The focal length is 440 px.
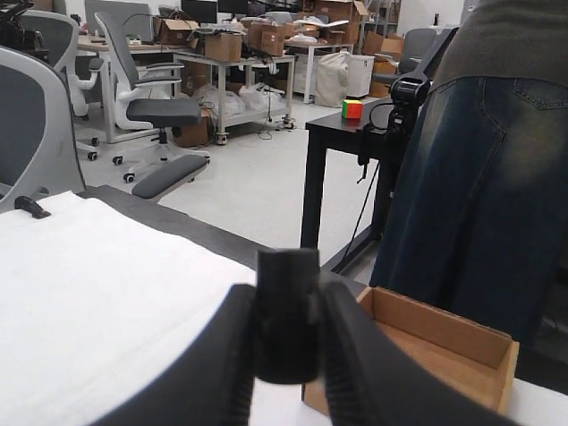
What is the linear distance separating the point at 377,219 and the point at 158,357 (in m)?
1.79

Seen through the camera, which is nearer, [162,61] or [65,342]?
[65,342]

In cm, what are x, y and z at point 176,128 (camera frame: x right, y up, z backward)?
(-74.6, 58.8, -303.0)

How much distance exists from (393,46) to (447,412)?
626.4 cm

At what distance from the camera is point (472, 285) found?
1059 mm

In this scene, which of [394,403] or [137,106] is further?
[137,106]

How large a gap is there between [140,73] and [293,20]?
285.8 cm

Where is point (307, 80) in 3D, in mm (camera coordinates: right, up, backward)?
(282, 1599, -5246)

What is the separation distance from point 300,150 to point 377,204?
4.960ft

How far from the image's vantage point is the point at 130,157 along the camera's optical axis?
3.07 metres

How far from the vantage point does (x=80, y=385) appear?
407mm

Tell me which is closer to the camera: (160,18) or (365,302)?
(365,302)

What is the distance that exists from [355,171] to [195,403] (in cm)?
315.4

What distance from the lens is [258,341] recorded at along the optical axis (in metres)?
0.11

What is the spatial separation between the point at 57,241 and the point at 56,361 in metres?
0.25

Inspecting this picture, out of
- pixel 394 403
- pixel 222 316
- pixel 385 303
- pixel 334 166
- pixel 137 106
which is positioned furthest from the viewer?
pixel 334 166

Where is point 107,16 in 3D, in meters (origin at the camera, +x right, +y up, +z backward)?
(-1.028, 1.146, -2.530)

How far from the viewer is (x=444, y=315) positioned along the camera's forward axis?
470mm

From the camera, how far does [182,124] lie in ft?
8.98

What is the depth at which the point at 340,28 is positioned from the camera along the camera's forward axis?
5342 mm

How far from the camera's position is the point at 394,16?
20.634 feet

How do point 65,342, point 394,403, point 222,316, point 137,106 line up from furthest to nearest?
1. point 137,106
2. point 65,342
3. point 222,316
4. point 394,403

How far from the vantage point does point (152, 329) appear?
479 mm
